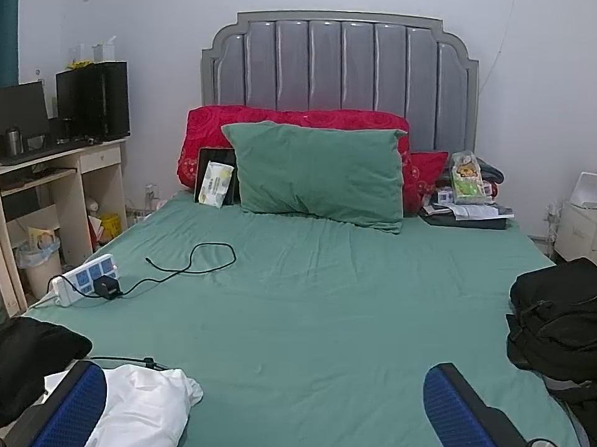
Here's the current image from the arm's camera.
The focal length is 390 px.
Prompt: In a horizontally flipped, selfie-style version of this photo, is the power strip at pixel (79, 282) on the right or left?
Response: right

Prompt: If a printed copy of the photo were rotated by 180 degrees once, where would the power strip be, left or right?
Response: right

